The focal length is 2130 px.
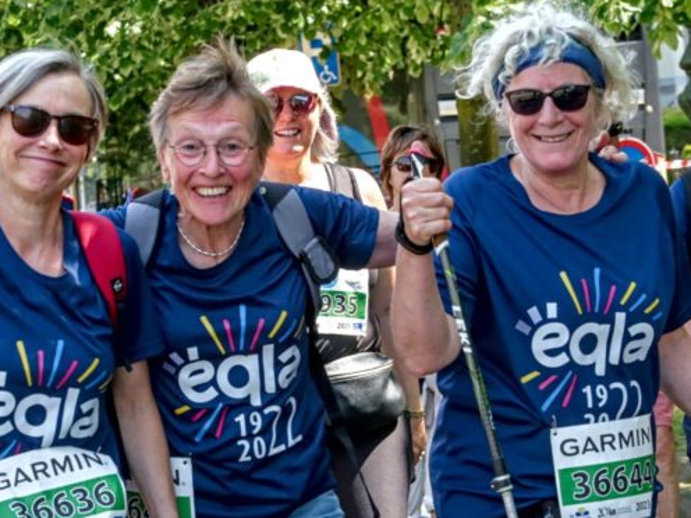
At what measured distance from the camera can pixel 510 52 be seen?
15.0 ft

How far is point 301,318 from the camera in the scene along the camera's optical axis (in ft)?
15.8

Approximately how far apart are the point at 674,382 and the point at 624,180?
525 millimetres

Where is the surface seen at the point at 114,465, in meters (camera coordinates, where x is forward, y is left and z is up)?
(4.39, 0.48, -0.43)

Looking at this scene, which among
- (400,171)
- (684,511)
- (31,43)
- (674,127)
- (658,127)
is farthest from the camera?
(674,127)

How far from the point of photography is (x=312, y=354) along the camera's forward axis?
493 centimetres

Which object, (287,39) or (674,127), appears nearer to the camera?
(287,39)

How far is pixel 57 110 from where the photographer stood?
14.5 feet

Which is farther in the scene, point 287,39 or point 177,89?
point 287,39

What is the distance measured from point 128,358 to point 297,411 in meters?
0.49

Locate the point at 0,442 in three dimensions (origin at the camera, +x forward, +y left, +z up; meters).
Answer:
(4.24, 0.69, -0.37)

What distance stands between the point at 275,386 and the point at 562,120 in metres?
0.87

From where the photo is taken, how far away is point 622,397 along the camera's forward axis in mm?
4398

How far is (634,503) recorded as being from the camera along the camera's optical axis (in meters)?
4.45

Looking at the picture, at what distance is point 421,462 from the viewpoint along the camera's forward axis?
8232mm

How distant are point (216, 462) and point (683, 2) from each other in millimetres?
8301

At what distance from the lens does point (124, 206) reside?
4931 mm

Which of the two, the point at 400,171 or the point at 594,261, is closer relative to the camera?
the point at 594,261

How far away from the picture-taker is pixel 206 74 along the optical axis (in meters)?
4.78

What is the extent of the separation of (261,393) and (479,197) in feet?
2.21

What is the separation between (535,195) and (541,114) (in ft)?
0.56

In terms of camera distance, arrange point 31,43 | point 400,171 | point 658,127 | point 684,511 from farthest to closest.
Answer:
point 658,127
point 31,43
point 684,511
point 400,171

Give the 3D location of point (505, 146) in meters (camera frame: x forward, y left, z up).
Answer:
(19.14, -1.43, 1.00)
